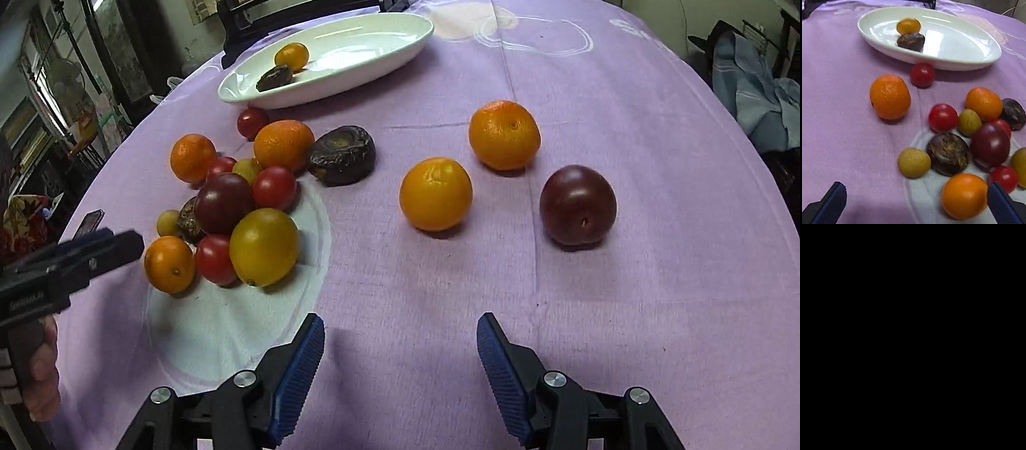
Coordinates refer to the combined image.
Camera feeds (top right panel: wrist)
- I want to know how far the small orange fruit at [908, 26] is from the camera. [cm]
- 27.3 centimetres
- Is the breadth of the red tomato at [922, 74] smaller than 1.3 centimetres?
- no
